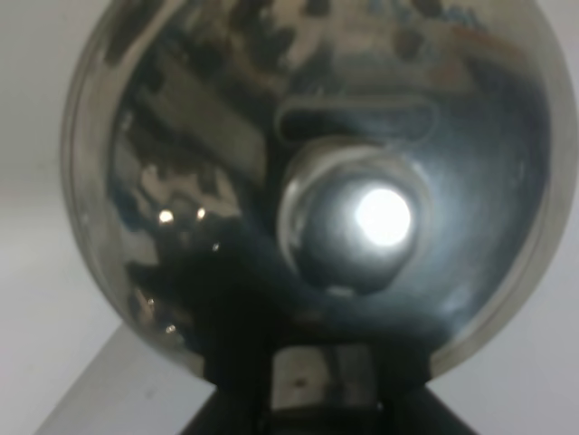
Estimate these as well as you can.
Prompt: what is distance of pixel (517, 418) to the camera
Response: The depth is 28 cm.

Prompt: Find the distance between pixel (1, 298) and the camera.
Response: Close to 25 cm.

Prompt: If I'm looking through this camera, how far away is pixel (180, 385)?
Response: Depth: 37 cm.

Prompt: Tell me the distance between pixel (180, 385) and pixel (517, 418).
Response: My estimate is 21 cm.

